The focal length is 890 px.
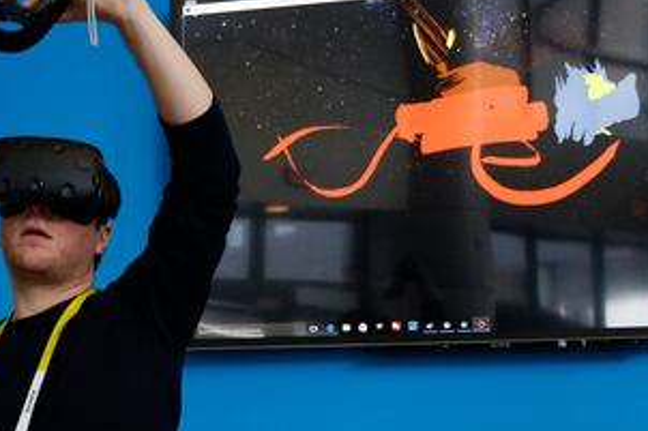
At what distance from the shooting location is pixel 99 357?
1190 millimetres

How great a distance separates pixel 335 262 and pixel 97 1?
1.22m

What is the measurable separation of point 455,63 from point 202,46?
654 mm

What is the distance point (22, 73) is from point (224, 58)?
1.99 feet

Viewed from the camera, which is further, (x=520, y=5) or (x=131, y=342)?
(x=520, y=5)

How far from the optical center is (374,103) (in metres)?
2.28

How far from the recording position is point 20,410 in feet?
3.83

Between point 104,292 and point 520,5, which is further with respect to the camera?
point 520,5

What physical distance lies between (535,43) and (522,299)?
62 cm

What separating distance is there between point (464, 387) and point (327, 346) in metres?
0.35

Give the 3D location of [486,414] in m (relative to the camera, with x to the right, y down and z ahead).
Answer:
(0.39, 0.49, 2.16)

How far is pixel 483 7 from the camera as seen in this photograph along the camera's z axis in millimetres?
2283

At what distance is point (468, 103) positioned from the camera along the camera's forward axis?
2237mm

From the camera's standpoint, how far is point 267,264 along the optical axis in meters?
2.24

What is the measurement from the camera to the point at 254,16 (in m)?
2.36

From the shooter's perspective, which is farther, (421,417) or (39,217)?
(421,417)

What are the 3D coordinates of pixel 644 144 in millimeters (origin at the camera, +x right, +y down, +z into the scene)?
(743, -160, 2168)

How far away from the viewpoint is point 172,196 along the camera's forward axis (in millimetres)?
1188

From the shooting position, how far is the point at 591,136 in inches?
86.1

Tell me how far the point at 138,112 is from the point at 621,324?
1350 mm

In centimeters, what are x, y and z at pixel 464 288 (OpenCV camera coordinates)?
(33, 18, 216)
